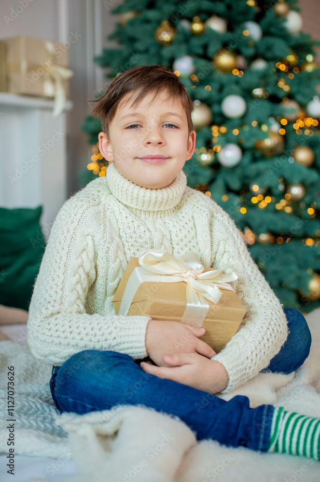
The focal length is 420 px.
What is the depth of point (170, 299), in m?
0.84
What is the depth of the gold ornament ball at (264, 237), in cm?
216.8
